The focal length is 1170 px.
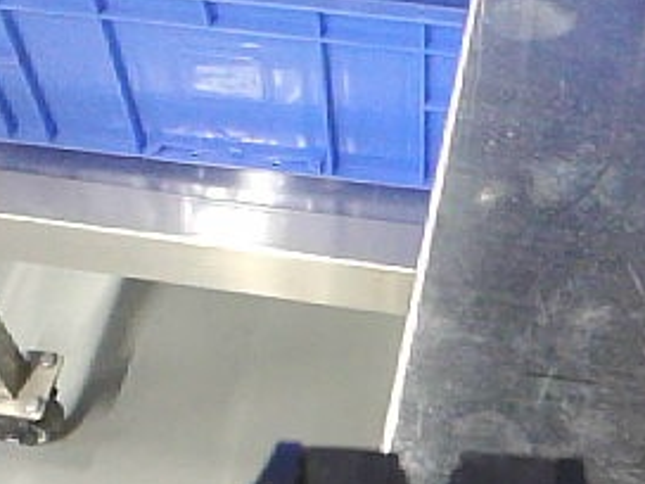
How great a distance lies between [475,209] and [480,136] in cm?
2.4

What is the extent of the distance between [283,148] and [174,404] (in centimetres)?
48.2

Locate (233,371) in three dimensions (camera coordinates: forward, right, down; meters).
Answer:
(1.228, -0.093, 0.135)

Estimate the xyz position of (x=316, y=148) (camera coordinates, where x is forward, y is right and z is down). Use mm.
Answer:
(802, -4, -64)

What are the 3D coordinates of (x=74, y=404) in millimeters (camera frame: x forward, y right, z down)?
(1220, -253, 167)

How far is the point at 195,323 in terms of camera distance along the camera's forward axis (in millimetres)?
1266

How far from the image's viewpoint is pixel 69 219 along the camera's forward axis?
80.7cm

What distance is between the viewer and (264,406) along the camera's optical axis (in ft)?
3.940

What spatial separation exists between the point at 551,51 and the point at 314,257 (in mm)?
456

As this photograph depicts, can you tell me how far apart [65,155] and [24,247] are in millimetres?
71

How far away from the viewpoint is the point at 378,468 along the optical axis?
0.114 metres

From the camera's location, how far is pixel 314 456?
0.381 ft

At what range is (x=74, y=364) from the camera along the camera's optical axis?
124.7 cm

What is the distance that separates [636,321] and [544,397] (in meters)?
0.031

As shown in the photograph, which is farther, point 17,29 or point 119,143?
point 119,143

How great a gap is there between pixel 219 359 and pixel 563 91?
0.947m

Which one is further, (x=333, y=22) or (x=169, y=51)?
(x=169, y=51)

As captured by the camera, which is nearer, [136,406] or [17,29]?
[17,29]

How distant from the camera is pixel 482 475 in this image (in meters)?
0.111

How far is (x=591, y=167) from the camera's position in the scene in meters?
0.306

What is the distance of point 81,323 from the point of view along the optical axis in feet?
4.189

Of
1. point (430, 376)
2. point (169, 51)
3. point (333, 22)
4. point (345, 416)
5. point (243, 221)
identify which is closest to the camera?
point (430, 376)

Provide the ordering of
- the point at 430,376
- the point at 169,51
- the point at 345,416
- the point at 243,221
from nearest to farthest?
1. the point at 430,376
2. the point at 169,51
3. the point at 243,221
4. the point at 345,416
